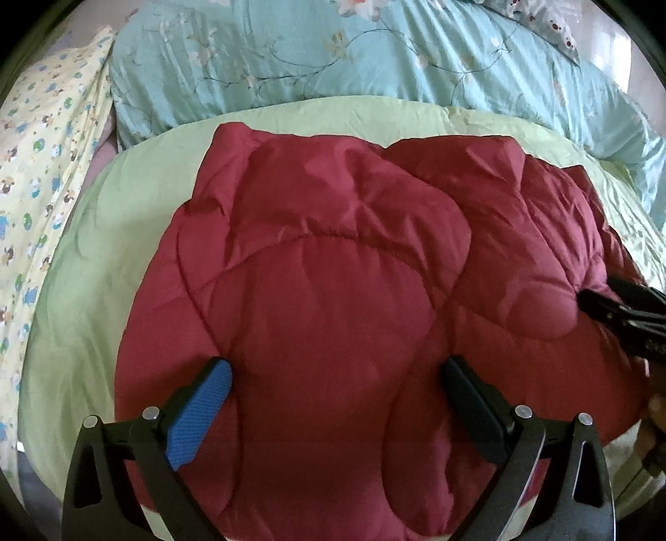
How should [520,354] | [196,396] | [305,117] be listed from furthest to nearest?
1. [305,117]
2. [520,354]
3. [196,396]

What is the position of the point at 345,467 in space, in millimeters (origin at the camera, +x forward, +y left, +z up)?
(86, -5, -79)

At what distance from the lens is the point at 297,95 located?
40.0cm

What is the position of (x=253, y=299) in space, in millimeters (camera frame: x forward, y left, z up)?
(131, 42, -12)

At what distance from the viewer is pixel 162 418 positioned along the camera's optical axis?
0.061 m

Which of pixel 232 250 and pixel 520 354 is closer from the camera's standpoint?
pixel 520 354

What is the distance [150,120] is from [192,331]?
0.609 metres

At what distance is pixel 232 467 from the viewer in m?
0.087

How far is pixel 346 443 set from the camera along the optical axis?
0.094 meters

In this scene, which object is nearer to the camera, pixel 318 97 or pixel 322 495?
pixel 322 495

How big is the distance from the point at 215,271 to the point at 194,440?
0.320 ft

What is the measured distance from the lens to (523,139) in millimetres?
401

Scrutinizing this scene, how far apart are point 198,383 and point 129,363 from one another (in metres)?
0.065

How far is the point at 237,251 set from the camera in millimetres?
147

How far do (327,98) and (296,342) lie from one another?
457mm

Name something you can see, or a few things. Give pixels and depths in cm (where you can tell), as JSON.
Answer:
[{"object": "pale green sheet", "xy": [125, 187], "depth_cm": 35.5}, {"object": "light blue floral duvet", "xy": [333, 54], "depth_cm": 32.4}, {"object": "dark red quilted jacket", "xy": [333, 258]}]

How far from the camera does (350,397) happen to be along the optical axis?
103 millimetres

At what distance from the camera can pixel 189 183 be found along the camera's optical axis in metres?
0.344
